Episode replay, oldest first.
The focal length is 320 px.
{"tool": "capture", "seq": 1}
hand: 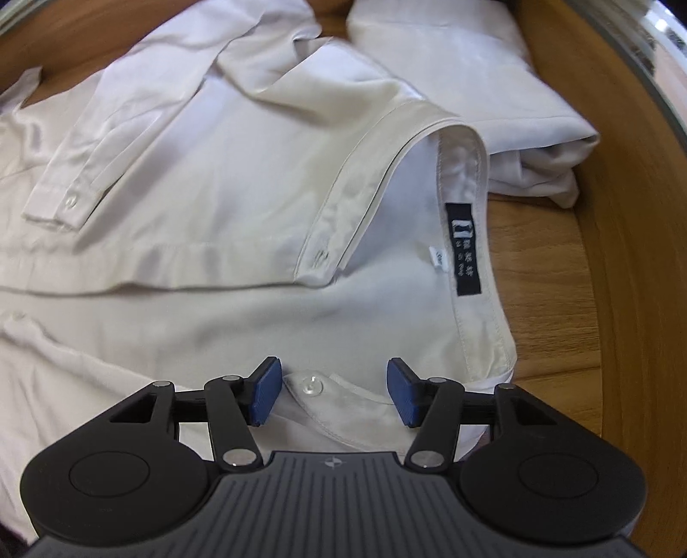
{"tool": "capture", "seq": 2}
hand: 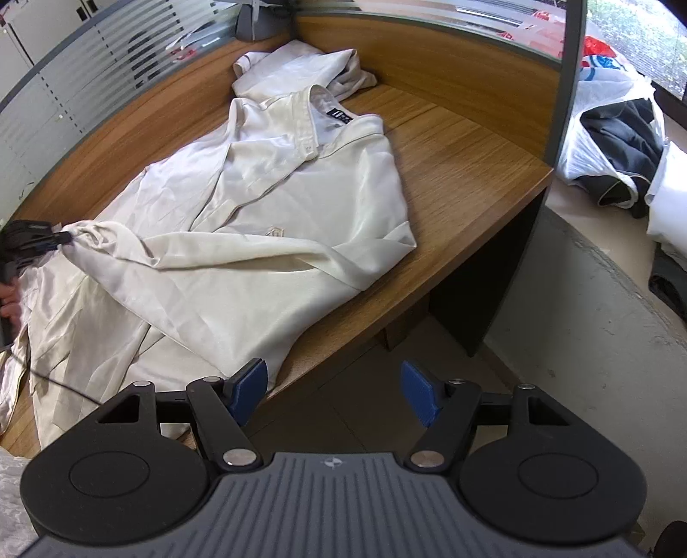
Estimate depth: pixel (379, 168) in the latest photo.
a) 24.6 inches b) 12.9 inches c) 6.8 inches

b) 12.9 inches

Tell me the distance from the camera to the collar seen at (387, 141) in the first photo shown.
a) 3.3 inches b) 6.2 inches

b) 6.2 inches

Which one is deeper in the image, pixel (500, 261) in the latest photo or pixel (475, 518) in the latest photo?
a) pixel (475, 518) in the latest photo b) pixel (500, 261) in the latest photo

b) pixel (500, 261) in the latest photo

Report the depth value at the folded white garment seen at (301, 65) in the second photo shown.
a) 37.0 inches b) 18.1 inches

b) 18.1 inches

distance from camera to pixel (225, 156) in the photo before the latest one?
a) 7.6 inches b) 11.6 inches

a) 7.6 inches

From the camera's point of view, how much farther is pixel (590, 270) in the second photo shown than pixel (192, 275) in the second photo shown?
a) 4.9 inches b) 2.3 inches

b) 2.3 inches

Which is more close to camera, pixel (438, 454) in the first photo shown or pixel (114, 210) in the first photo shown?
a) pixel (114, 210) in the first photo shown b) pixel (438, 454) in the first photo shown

b) pixel (438, 454) in the first photo shown

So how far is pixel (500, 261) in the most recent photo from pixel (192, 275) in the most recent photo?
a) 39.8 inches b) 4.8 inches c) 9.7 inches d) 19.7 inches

d) 19.7 inches

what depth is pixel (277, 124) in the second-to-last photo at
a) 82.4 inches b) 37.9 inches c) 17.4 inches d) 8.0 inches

d) 8.0 inches

